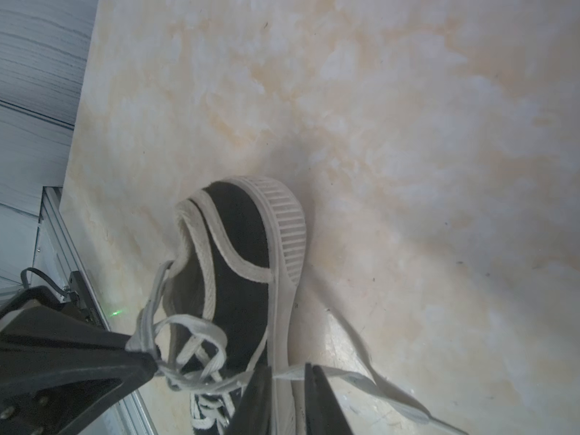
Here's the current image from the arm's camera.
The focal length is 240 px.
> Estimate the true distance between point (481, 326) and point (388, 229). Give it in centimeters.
roughly 6.5 centimeters
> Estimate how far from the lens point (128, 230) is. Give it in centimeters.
roughly 32.2 centimeters
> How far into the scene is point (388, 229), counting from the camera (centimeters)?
roughly 14.9 centimeters
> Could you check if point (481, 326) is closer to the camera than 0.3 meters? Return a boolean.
true
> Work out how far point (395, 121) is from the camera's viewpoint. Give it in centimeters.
roughly 14.7 centimeters
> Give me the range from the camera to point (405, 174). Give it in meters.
roughly 0.144 meters
